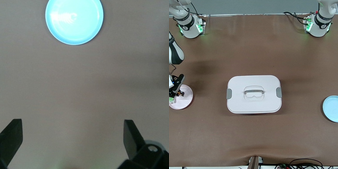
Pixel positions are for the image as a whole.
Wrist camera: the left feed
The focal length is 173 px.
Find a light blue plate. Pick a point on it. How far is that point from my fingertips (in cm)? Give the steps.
Where the fingertips would meet: pixel (72, 129), depth ≈ 16.4 cm
Light blue plate: pixel (74, 15), depth ≈ 56.1 cm
Forward = object depth - fingertip depth = 56.1 - 16.4 = 39.7 cm
Right of the fingertips ≈ -2.0 cm
Down from the fingertips ≈ -22.1 cm
Straight-line distance = √(forward² + right² + down²) = √(39.7² + (-2.0)² + (-22.1)²) = 45.5 cm
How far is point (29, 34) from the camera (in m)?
0.585
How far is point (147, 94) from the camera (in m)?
0.603
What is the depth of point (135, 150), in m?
0.117
